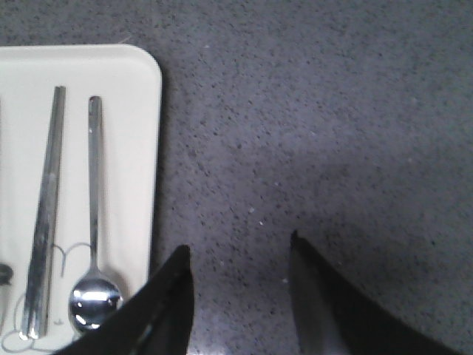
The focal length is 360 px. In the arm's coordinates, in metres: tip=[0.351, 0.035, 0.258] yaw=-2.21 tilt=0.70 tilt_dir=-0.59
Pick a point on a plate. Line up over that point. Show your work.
Plate: pixel (120, 73)
Going straight down, the gripper lands at: (252, 283)
Gap right in the picture ≈ -0.101 m
Gap up in the picture ≈ 0.166 m
Picture right, in the arm's axes = (cos(yaw), sin(yaw)) = (cos(-2.21), sin(-2.21)) = (-0.597, -0.803)
Picture up, in the arm's axes = (-sin(yaw), cos(yaw)) = (0.803, -0.597)
Move = gap right · picture right + gap up · picture up = -0.101 · (-0.597, -0.803) + 0.166 · (0.803, -0.597) = (0.194, -0.018) m
New position = tip + move = (0.351, 0.035) + (0.194, -0.018) = (0.545, 0.017) m
Length of the move = √(0.194² + (-0.018)²) = 0.195 m
Lined up before moving (within 0.02 m)? 0.195 ≥ 0.02, so no
